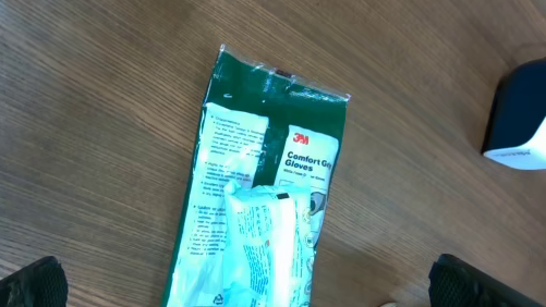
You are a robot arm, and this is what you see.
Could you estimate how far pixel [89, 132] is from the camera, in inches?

9.4

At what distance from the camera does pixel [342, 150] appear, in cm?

34.1

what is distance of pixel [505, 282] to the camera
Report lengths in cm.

47.0

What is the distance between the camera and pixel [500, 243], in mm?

461

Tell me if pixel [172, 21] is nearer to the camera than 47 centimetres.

Yes.

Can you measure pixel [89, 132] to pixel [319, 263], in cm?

23.0

